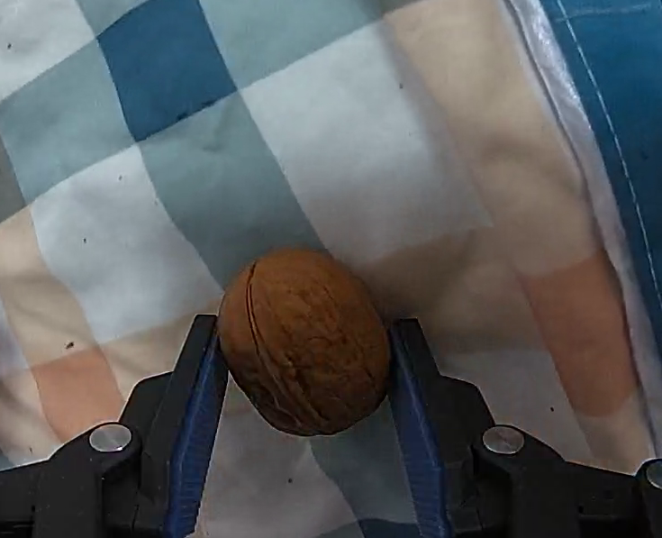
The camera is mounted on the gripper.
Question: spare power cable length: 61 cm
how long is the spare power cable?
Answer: 61 cm

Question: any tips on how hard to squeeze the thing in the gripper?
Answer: Use a firm but moderate grip so the walnut doesn't slip or its shell crack.

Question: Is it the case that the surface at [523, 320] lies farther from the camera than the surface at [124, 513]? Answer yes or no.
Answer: Yes.

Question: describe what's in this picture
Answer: A brown walnut in its shell sits between two black gripper fingers with blue pads, over a checked cloth in white, teal, beige, orange and blue.

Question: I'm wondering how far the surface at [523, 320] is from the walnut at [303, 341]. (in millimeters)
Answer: About 46 mm.

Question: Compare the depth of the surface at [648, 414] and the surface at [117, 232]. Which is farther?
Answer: The surface at [117, 232].

